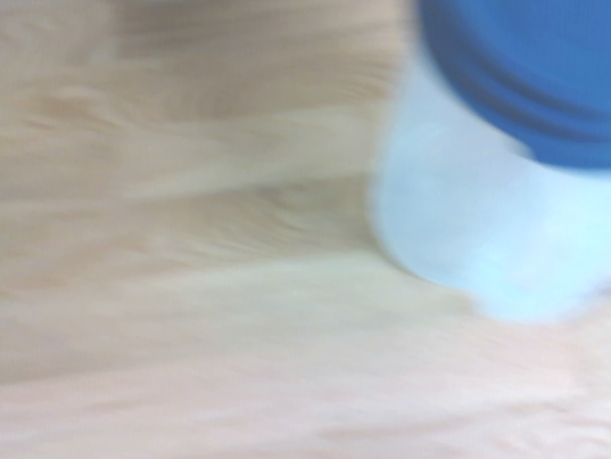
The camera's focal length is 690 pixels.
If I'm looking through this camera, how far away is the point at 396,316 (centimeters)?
about 40.4 cm
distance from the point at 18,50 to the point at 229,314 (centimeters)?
about 22.5 cm
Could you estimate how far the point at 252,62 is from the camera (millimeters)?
about 458 mm
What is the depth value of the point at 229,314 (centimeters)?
about 40.2 cm
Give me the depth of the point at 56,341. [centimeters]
about 39.4 cm
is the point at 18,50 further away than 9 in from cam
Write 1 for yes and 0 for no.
1
